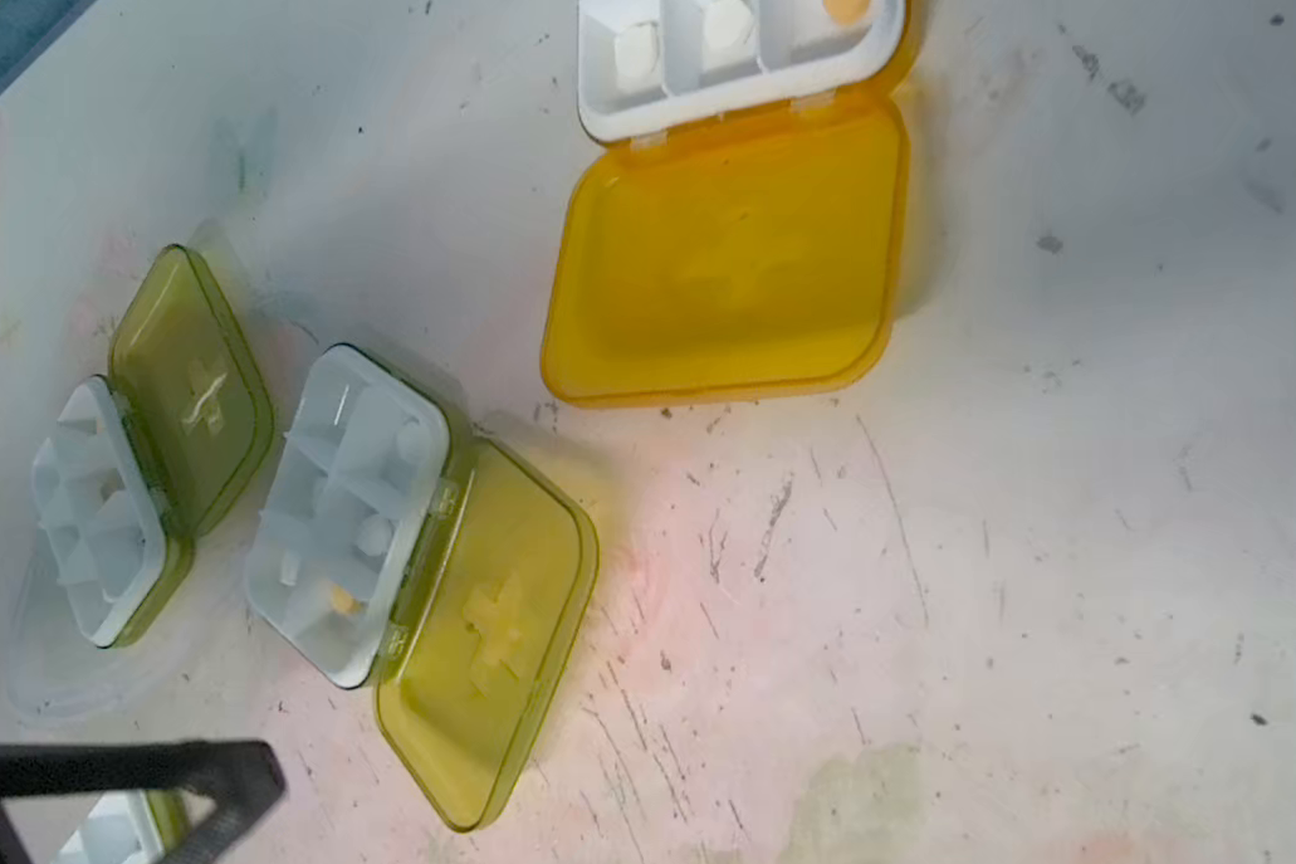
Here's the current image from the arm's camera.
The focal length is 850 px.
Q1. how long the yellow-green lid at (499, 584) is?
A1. 10.2 centimetres

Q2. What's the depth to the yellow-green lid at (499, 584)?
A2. 26.4 centimetres

